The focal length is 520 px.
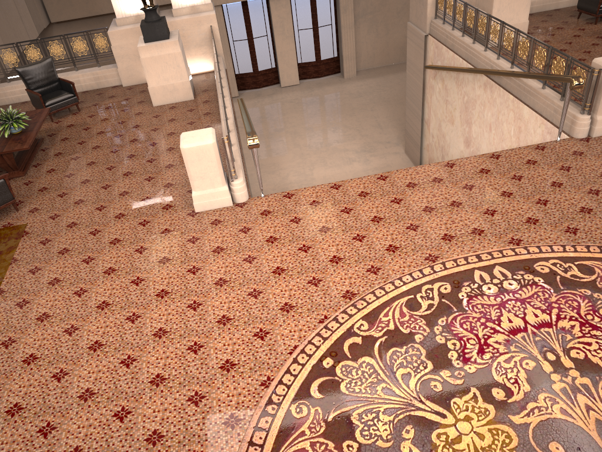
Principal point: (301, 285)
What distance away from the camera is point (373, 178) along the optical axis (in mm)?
6152

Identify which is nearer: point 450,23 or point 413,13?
point 450,23

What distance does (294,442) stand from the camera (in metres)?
3.58

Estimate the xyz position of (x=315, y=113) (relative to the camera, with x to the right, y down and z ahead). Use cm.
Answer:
(44, -504, 1523)

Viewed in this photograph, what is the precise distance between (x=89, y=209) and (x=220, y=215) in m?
1.74

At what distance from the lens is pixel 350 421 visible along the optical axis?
3.66m

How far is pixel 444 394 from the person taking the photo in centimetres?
374

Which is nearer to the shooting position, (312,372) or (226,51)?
(312,372)

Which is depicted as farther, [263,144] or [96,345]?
[263,144]

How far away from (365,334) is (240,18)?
14612 mm

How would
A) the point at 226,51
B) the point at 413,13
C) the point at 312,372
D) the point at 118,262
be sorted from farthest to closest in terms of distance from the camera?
the point at 226,51, the point at 413,13, the point at 118,262, the point at 312,372

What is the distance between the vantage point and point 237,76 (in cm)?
1701

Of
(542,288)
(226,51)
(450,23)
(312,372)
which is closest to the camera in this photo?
(312,372)

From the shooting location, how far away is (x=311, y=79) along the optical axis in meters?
17.5

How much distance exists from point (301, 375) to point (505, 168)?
370cm

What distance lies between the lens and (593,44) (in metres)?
8.66

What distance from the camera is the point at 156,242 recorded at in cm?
565

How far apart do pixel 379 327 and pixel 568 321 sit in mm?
1490

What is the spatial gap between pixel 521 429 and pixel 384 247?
2.23 metres

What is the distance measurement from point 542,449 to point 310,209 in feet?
11.3

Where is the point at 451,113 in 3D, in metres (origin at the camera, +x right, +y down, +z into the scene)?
(2.83, -3.24, 9.74)

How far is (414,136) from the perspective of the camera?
38.9 ft

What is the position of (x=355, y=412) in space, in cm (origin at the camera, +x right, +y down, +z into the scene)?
(39, 91, 371)
